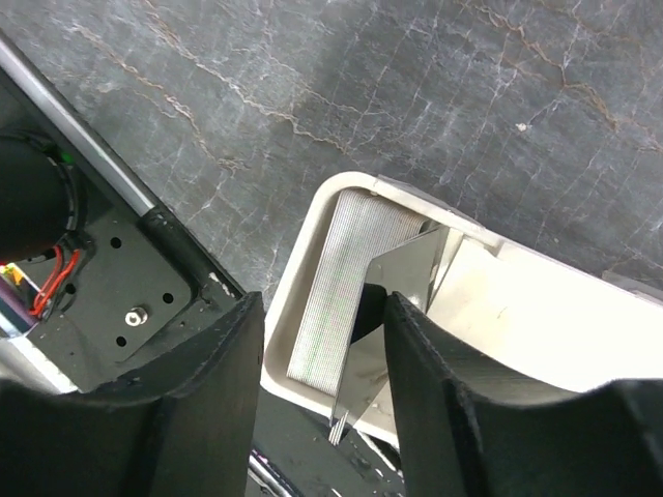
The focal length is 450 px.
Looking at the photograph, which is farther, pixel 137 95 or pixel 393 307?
pixel 137 95

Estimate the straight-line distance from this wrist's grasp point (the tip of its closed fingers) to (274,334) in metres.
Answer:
0.043

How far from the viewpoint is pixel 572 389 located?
233mm

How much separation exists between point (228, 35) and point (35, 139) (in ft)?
0.359

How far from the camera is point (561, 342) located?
0.227 metres

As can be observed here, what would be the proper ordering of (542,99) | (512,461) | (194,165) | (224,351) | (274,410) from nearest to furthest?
(512,461) → (224,351) → (542,99) → (194,165) → (274,410)

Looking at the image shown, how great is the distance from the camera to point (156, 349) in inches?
10.15

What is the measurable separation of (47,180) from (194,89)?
0.083 meters

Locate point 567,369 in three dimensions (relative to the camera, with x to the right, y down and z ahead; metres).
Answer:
(0.122, 0.062, 0.230)

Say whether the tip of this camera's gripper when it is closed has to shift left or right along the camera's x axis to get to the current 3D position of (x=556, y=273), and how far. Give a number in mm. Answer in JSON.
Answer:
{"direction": "right", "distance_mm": 86}

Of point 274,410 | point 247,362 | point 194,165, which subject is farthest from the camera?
point 274,410

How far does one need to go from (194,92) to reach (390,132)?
0.100 m

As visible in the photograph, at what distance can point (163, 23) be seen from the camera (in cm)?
21.9

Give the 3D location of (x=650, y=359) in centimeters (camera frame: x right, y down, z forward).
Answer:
(16.0, 5.6, 22.4)

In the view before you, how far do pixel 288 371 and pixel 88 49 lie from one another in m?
0.190

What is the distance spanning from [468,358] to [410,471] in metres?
0.032

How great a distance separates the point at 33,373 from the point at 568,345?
30.6 cm

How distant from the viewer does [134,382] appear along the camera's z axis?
0.245 ft

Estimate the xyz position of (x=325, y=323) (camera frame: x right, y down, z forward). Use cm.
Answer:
(-0.2, 3.1, 18.5)

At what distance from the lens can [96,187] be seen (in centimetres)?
23.2

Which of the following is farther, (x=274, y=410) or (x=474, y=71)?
(x=274, y=410)

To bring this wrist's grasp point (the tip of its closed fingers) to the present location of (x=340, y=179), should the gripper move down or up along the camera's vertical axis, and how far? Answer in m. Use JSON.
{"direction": "up", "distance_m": 0.043}

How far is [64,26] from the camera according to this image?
0.224m

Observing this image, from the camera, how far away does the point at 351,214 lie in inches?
6.78

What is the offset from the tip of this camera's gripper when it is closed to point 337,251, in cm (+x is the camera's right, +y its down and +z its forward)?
(0.5, -1.6, 2.7)

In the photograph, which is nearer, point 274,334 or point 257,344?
point 257,344

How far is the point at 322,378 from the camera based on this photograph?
19.0 cm
